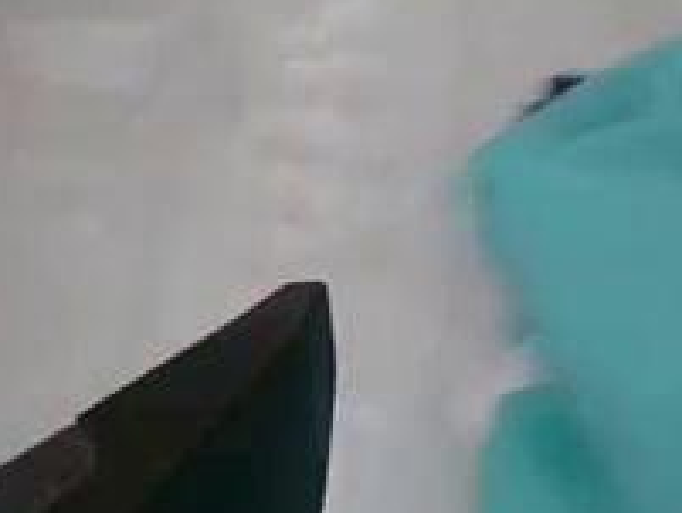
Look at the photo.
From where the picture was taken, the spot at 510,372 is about 15.8 inches away.
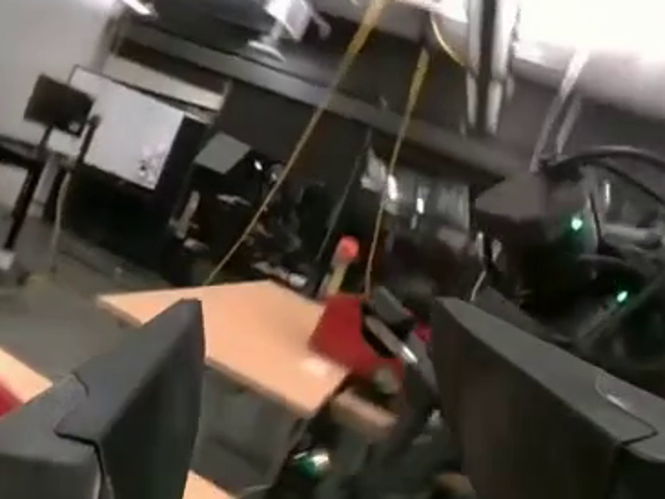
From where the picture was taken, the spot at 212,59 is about 174.1 inches away.
